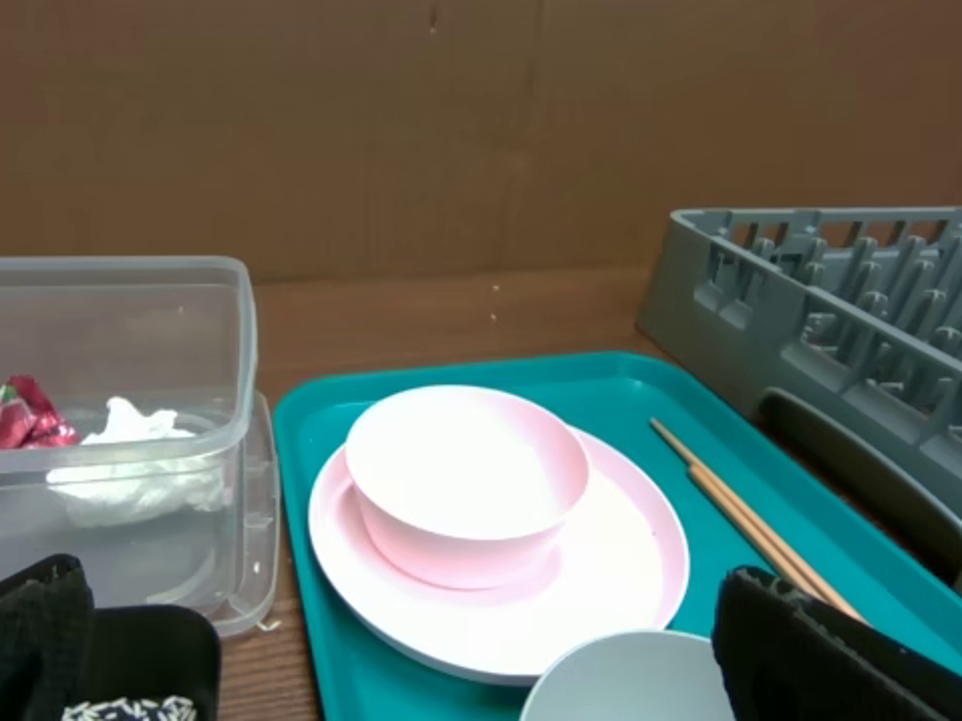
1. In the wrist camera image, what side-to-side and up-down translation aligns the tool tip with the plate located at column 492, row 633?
3.8 cm right; 15.8 cm down.
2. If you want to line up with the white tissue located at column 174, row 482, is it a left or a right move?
Left.
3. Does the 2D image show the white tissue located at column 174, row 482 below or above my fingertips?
Above.
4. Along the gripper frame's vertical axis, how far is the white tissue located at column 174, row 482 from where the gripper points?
7.4 cm down.
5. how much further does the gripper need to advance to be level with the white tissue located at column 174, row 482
12.5 cm.
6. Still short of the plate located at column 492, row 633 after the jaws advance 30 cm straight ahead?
No.
